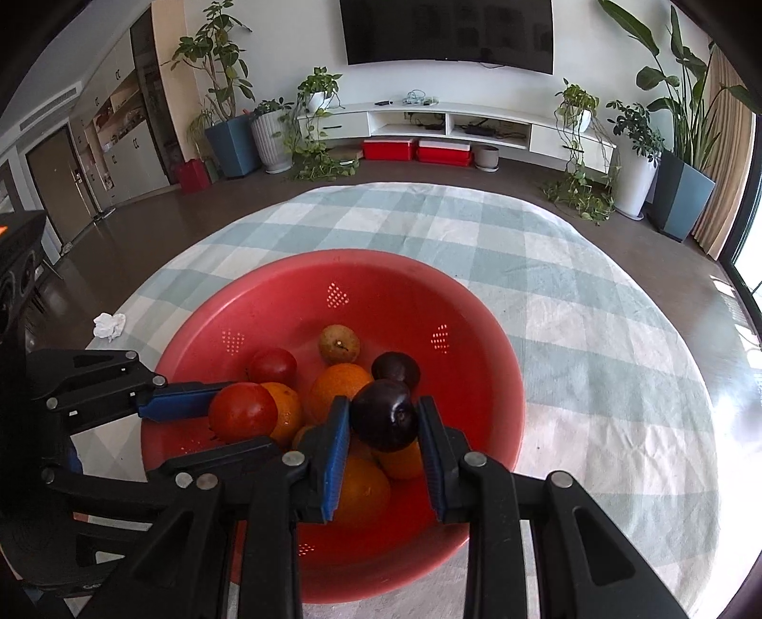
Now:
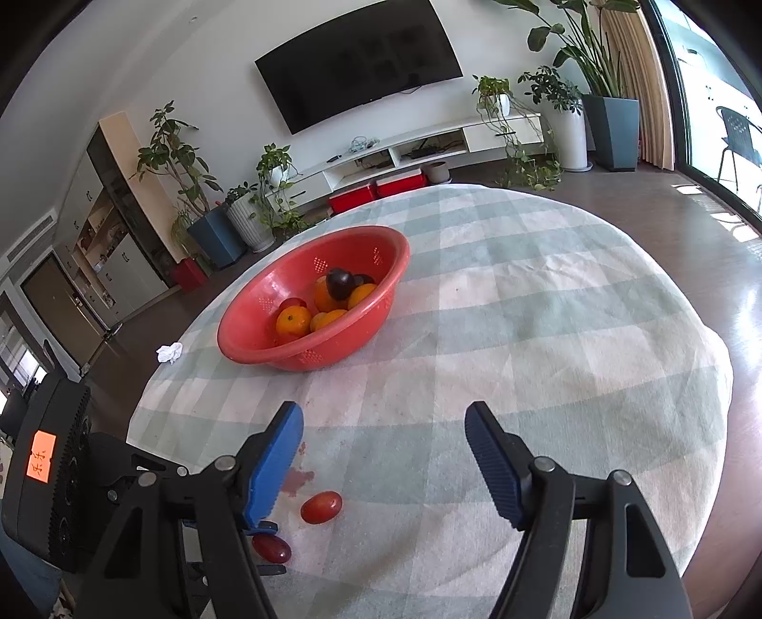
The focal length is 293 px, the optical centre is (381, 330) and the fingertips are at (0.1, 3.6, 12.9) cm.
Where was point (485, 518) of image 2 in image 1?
out of view
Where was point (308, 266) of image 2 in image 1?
[316, 290]
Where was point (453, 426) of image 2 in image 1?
out of view
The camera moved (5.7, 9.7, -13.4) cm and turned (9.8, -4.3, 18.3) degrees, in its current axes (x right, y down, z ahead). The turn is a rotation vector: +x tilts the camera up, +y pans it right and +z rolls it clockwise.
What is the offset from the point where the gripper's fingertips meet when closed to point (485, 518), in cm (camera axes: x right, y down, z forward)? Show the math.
In image 1: out of view, so can't triangulate
Estimated depth: about 12.2 cm
Right of the camera: about 5.4 cm
Down from the camera: about 9.7 cm
Offset = (right, down, depth) - fingertips = (5.4, 9.7, 12.2) - (0.1, 3.6, 12.9) = (5.3, 6.1, -0.7) cm
Between the fingers? no
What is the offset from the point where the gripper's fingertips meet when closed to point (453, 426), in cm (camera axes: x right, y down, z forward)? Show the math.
In image 1: out of view, so can't triangulate
Estimated depth: about 17.0 cm
Right of the camera: about 4.4 cm
Down from the camera: about 5.9 cm
Offset = (right, down, depth) - fingertips = (4.4, 5.9, 17.0) - (0.1, 3.6, 12.9) = (4.3, 2.3, 4.1) cm
Between the fingers? no
